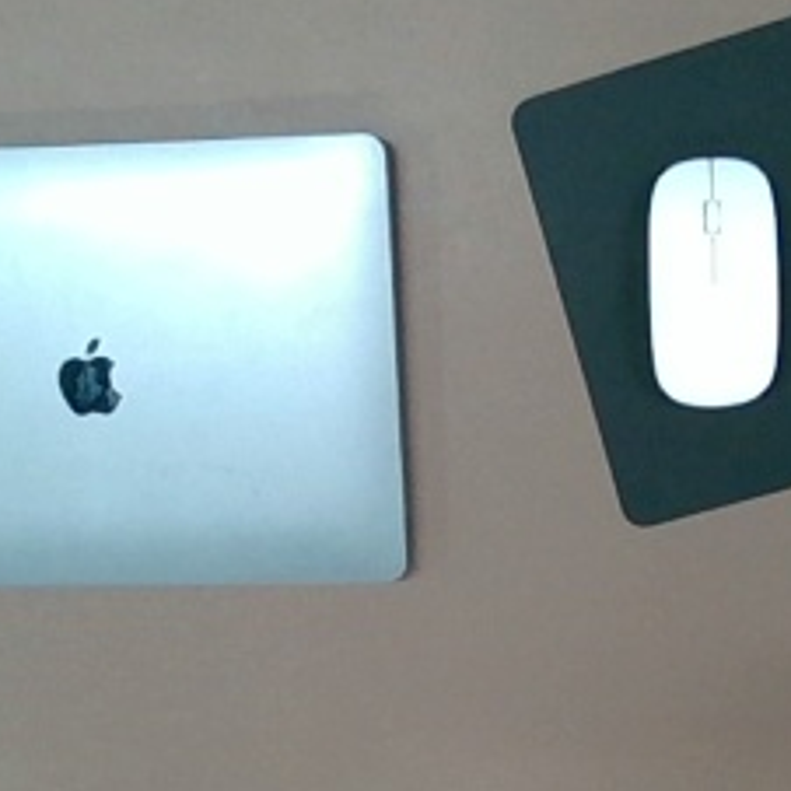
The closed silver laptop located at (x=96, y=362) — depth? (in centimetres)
Somewhere near 65.1 centimetres.
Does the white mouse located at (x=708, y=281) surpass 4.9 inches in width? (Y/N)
N
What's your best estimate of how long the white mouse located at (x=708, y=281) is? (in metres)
Maybe 0.112 metres.
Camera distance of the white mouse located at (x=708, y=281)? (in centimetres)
Somewhere near 61.5 centimetres.
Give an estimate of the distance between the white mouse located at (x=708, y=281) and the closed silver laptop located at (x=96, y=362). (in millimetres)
I'd say 295 millimetres.
